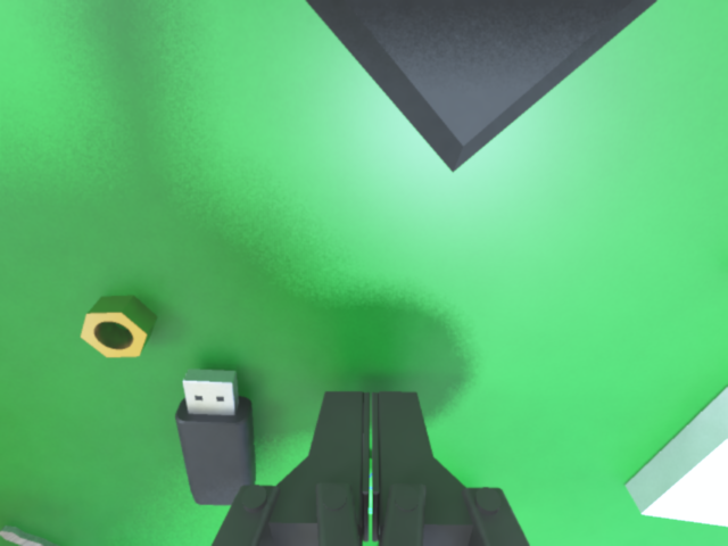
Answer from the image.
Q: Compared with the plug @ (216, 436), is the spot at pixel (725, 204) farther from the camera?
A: No.
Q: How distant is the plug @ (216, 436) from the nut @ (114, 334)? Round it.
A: Roughly 4 centimeters.
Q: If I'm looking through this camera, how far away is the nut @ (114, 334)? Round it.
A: I'd say 10 centimeters.
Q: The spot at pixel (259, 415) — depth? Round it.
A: 12 centimeters, roughly.
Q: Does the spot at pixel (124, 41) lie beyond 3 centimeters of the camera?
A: Yes.
